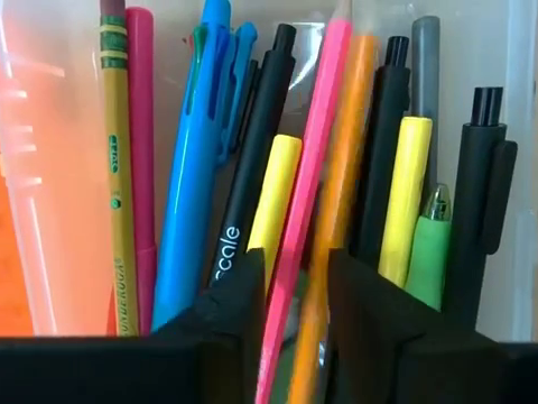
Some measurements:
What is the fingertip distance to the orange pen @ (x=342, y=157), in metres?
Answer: 0.035 metres
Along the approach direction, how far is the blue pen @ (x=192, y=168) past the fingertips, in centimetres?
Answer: 0.7 centimetres
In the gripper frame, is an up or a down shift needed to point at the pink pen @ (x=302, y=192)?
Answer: Up
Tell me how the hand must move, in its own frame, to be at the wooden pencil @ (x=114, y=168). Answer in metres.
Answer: Left 0.057 metres, up 0.028 metres and forward 0.011 metres
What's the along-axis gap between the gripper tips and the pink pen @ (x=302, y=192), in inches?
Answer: 0.2 inches
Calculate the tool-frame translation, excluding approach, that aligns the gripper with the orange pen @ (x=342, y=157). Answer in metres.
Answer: Right 0.012 metres and up 0.031 metres
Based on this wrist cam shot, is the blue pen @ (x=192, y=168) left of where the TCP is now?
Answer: Yes
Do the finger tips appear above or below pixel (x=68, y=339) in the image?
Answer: Above
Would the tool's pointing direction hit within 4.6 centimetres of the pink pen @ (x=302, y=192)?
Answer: Yes
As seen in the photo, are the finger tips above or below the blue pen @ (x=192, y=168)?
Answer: Below
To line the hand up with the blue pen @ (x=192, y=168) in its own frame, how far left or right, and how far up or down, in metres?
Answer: Left 0.032 metres and up 0.029 metres
